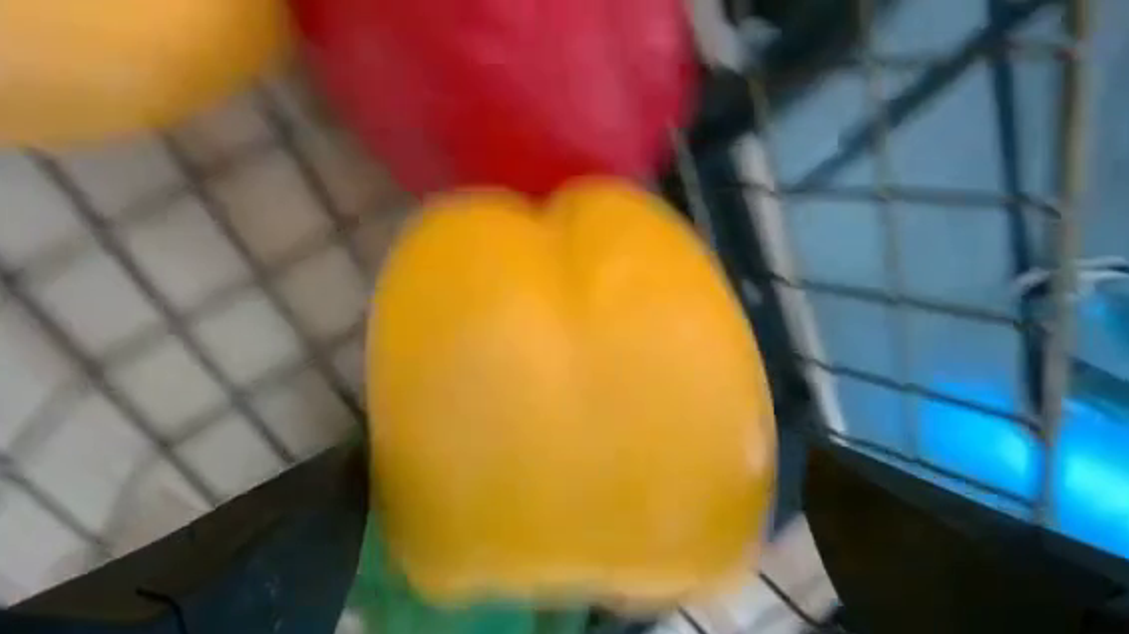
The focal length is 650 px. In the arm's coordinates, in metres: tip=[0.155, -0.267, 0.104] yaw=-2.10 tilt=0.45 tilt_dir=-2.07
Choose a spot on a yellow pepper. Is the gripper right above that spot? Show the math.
Yellow pepper: at (567, 389)
Spot straight below the gripper: (591, 474)
Error right in the picture ≈ -0.008 m
Error up in the picture ≈ 0.018 m
Picture right, in the arm's axes = (cos(yaw), sin(yaw)) = (cos(-2.10), sin(-2.10)) = (-0.505, -0.863)
Picture up, in the arm's axes = (-sin(yaw), cos(yaw)) = (0.863, -0.505)
Move = error right × picture right + error up × picture up = -0.008 × (-0.505, -0.863) + 0.018 × (0.863, -0.505) = (0.020, -0.002) m
Goal = tip + move = (0.155, -0.267) + (0.020, -0.002) = (0.175, -0.269) m
Length of the move = √(0.020² + (-0.002)²) = 0.02010 m
Lined up (within 0.02 m)? 0.02010 ≥ 0.02, so no
